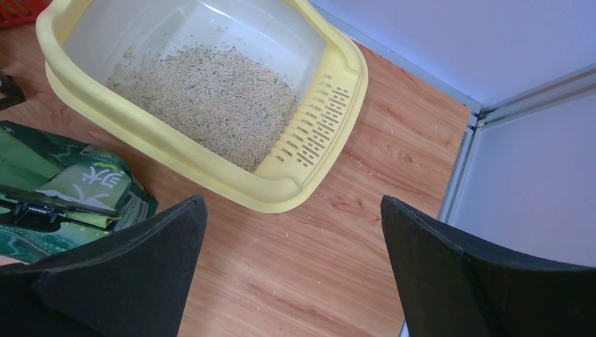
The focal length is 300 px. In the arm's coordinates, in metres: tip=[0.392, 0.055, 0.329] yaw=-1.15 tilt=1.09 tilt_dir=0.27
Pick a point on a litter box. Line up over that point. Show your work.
Litter box: at (90, 29)
Spot straight below the gripper: (238, 219)
Error right in the picture ~ -0.191 m
Error up in the picture ~ 0.225 m
Picture right, in the arm's axes = (cos(yaw), sin(yaw)) = (cos(-1.15), sin(-1.15)) = (0.408, -0.913)
Picture up, in the arm's axes = (-sin(yaw), cos(yaw)) = (0.913, 0.408)
Move = error right * picture right + error up * picture up = -0.191 * (0.408, -0.913) + 0.225 * (0.913, 0.408) = (0.127, 0.266) m
New position = tip + move = (0.392, 0.055) + (0.127, 0.266) = (0.519, 0.321) m
Distance to move = sqrt(0.127**2 + 0.266**2) = 0.295 m
Lined up already (within 0.02 m)? 0.295 >= 0.02, so no
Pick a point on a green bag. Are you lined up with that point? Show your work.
Green bag: at (56, 166)
Spot straight below the gripper: (238, 219)
Error right in the picture ~ -0.174 m
Error up in the picture ~ 0.043 m
Picture right, in the arm's axes = (cos(yaw), sin(yaw)) = (cos(-1.15), sin(-1.15)) = (0.408, -0.913)
Picture up, in the arm's axes = (-sin(yaw), cos(yaw)) = (0.913, 0.408)
Move = error right * picture right + error up * picture up = -0.174 * (0.408, -0.913) + 0.043 * (0.913, 0.408) = (-0.032, 0.176) m
New position = tip + move = (0.392, 0.055) + (-0.032, 0.176) = (0.360, 0.231) m
Distance to move = sqrt((-0.032)**2 + 0.176**2) = 0.179 m
Lined up (within 0.02 m)? 0.179 >= 0.02, so no
